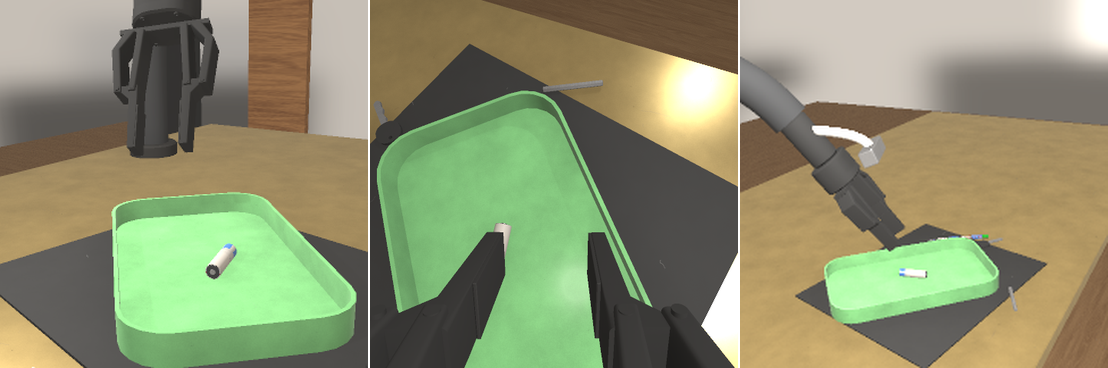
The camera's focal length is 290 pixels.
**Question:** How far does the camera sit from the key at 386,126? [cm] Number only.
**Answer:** 32.1

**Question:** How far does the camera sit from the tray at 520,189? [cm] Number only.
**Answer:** 27.5

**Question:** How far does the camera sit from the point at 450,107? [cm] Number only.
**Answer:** 32.4

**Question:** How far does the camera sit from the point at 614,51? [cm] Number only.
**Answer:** 32.6

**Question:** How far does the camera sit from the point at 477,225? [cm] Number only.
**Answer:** 26.9

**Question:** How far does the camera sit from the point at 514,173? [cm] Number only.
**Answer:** 28.2

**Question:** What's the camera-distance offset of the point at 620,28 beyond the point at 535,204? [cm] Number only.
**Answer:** 115.0

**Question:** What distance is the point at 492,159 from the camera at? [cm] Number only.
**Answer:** 29.1

